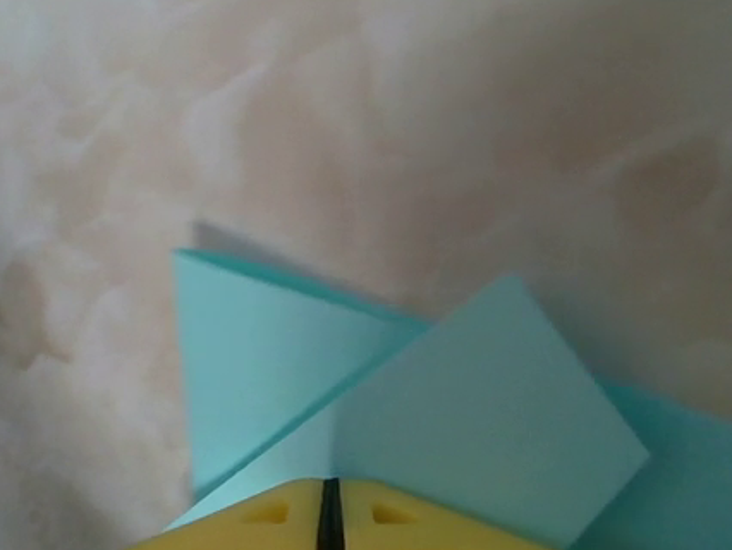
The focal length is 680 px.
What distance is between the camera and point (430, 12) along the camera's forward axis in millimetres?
74

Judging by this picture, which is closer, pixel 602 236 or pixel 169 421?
pixel 602 236

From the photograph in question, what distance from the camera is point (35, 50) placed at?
0.129 metres

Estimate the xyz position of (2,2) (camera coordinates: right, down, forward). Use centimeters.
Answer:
(-7.4, -5.6, 13.2)

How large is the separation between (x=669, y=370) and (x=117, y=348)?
10.7 centimetres

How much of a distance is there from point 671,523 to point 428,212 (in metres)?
0.042

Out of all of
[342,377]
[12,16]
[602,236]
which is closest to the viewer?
[602,236]

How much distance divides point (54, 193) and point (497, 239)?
0.334 feet

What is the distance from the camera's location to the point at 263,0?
3.49 inches

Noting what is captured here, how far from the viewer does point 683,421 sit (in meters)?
0.069

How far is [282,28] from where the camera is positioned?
3.46 inches

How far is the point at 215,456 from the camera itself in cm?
11.8

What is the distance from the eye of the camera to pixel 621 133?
6.5 centimetres

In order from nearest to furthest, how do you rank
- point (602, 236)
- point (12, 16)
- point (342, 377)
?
1. point (602, 236)
2. point (342, 377)
3. point (12, 16)

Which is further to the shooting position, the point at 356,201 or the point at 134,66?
the point at 134,66

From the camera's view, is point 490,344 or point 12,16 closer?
point 490,344

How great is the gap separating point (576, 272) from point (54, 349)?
0.426 ft

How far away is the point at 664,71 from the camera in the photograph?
62 mm

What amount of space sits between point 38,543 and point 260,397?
0.138 meters

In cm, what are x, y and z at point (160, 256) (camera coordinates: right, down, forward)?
(-3.7, -0.3, 11.9)

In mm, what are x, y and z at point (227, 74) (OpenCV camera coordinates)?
(-20, -29, 97)

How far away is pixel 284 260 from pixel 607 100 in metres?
0.051

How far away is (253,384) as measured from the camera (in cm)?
10.6
